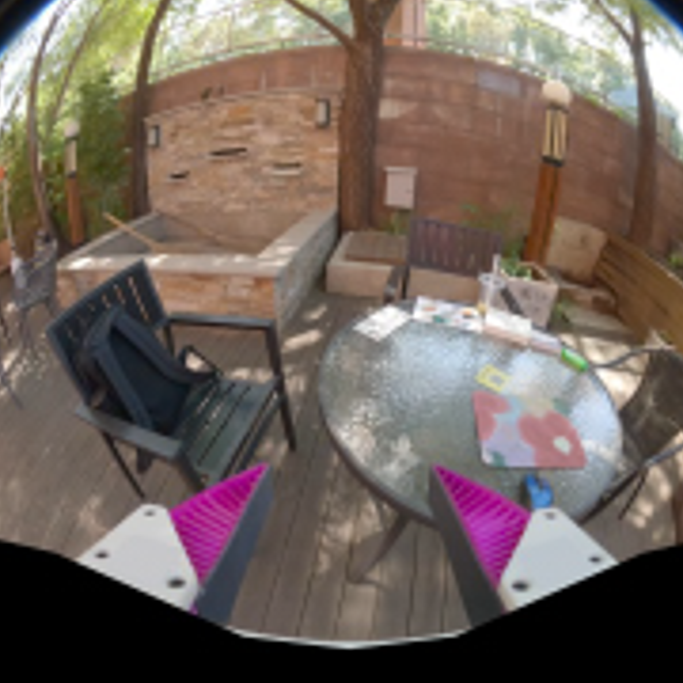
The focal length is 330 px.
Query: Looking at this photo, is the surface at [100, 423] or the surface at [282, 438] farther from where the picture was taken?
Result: surface at [282, 438]
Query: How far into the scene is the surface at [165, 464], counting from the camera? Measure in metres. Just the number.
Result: 1.31
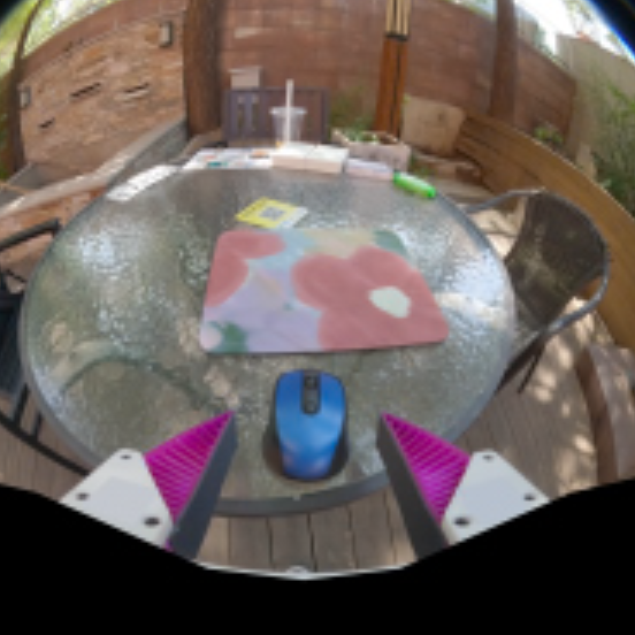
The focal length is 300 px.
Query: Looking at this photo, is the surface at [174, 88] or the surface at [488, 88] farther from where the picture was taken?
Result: surface at [488, 88]
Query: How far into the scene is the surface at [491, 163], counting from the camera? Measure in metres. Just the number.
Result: 2.59
